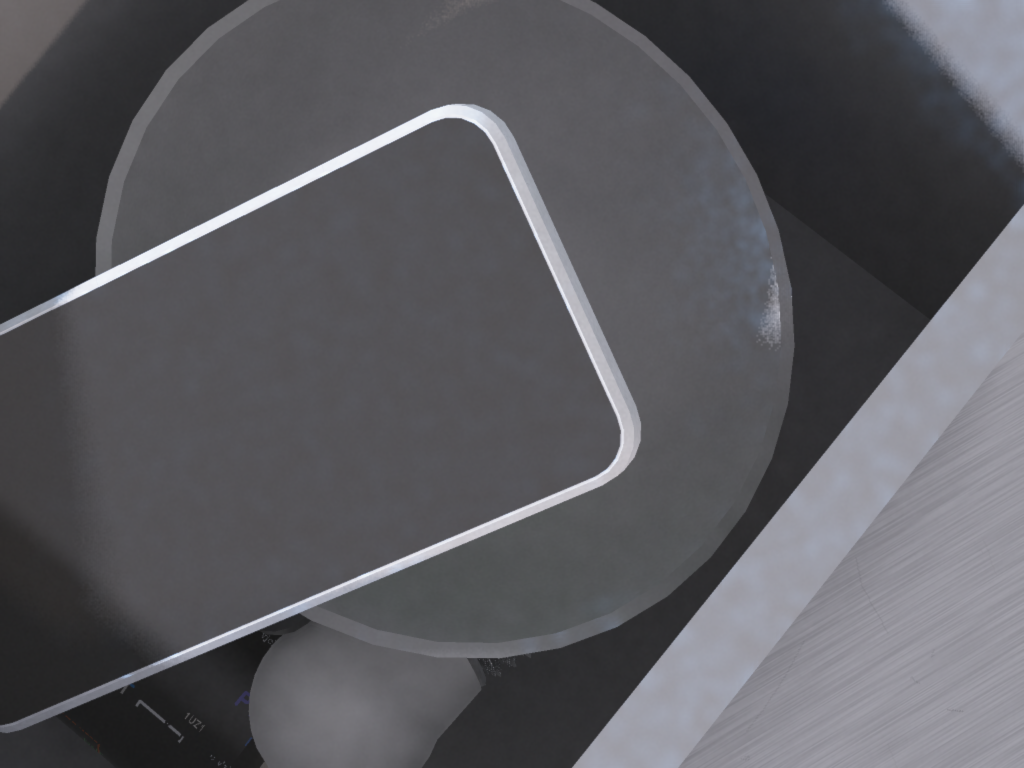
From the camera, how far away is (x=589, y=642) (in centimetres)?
60.4

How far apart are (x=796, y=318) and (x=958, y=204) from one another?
0.085 metres

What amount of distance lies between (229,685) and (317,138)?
132mm

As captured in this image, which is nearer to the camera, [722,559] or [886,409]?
[886,409]

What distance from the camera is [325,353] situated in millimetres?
412

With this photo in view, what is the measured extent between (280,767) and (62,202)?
0.137 metres

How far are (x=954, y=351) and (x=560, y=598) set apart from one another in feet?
0.354

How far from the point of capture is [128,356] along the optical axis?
423 millimetres

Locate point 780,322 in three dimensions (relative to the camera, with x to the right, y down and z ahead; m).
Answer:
(0.057, -0.013, 0.485)

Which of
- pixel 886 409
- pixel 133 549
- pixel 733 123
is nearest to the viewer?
pixel 886 409

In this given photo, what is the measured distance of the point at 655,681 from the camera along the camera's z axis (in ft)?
1.263

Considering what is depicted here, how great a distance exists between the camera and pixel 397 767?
0.501 m

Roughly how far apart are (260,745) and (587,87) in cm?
16.2

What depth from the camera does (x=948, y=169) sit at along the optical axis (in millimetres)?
539

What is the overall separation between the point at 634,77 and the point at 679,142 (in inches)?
0.68

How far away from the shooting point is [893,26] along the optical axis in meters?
0.498

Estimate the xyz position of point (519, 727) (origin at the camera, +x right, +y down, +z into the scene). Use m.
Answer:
(0.002, 0.090, 0.598)

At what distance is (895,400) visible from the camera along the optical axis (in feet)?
1.304

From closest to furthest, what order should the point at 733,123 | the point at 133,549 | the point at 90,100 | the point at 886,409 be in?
the point at 886,409
the point at 133,549
the point at 90,100
the point at 733,123

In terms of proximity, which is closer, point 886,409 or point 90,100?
point 886,409

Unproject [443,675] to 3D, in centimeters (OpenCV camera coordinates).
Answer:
(-1.5, 6.4, 50.5)

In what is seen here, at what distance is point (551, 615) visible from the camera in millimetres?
462

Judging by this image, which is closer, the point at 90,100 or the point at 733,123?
the point at 90,100
